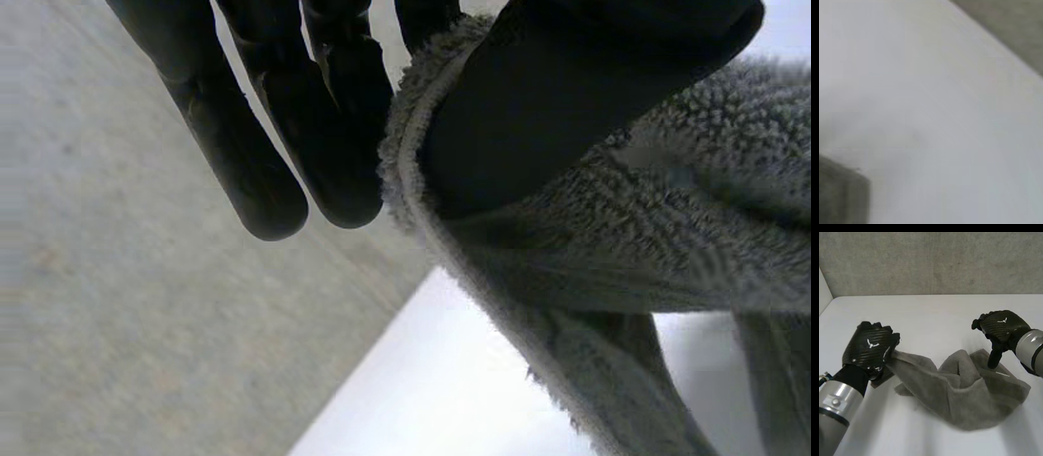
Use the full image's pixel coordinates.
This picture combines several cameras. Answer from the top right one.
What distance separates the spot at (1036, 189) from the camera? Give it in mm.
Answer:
548 mm or so.
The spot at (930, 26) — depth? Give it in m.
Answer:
Close to 0.633 m.
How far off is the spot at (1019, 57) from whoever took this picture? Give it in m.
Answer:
The spot at (1019, 57) sits about 0.710 m away.
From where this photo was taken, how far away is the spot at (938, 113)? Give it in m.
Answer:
Roughly 0.536 m from the viewpoint.
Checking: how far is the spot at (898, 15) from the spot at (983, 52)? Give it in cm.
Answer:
They're about 13.7 cm apart.
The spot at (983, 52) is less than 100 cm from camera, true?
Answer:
Yes.
